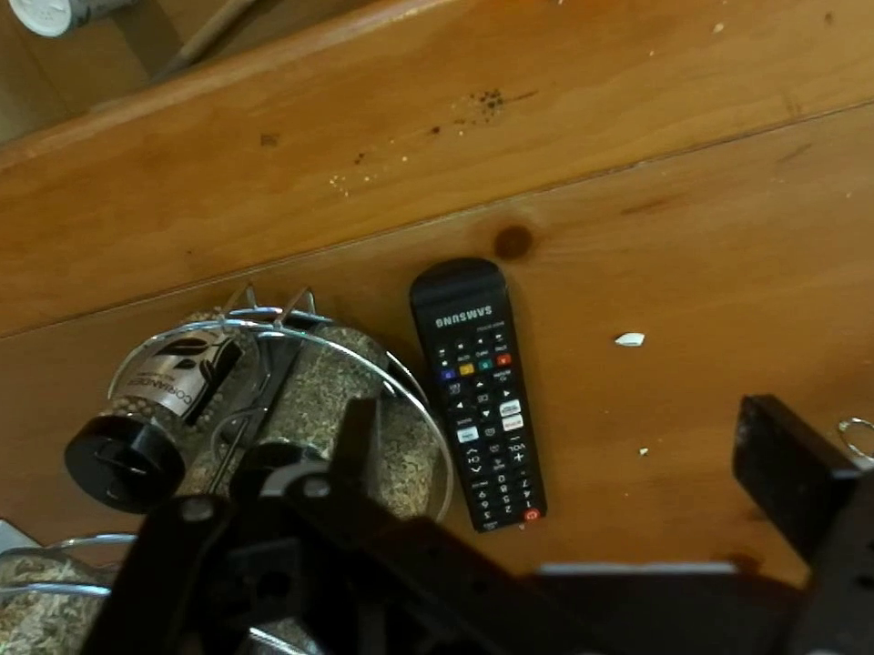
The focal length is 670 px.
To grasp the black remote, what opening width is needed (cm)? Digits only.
4.2
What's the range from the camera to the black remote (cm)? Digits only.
32.4
